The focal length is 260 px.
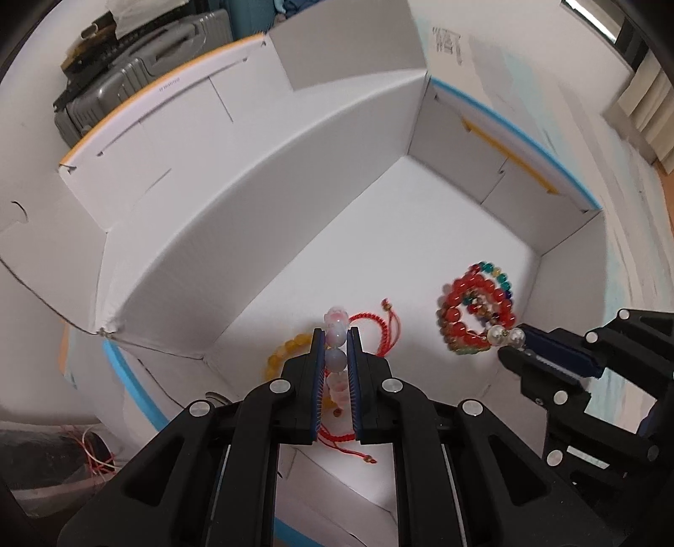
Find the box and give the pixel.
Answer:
(253,219)

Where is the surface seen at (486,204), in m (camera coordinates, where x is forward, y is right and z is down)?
(0.264, 0.181, -0.087)

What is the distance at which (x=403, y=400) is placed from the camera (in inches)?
2.80

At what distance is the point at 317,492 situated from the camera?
0.498 ft

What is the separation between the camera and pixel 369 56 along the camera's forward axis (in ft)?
0.692

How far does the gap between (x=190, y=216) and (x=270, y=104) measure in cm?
30.2

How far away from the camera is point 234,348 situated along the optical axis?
0.670 ft

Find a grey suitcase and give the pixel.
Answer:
(138,71)

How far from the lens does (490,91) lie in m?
0.433

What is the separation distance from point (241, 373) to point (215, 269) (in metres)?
0.097

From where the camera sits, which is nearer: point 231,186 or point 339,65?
point 231,186

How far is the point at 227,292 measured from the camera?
17.8cm

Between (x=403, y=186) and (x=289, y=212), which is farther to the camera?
(x=403, y=186)

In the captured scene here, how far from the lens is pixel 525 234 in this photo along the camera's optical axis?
0.818 ft

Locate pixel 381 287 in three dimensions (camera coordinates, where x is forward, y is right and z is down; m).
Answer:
(0.229, 0.042, 0.009)

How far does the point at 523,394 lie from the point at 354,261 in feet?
0.586

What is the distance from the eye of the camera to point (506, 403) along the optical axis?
15.6 centimetres

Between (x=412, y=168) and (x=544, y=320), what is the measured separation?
22.7 centimetres

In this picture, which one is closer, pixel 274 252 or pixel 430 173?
pixel 274 252
